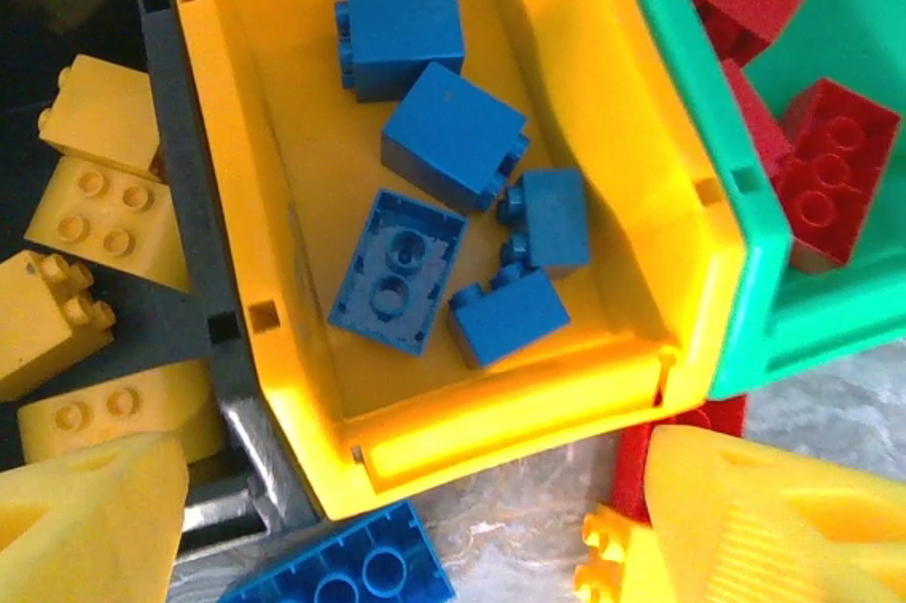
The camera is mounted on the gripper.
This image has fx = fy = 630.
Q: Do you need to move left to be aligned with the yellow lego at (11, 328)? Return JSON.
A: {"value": true}
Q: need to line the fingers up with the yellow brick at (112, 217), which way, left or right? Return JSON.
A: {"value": "left"}
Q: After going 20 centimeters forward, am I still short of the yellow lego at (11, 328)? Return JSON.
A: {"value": false}
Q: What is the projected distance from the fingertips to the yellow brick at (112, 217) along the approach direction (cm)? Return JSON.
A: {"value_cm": 11.9}
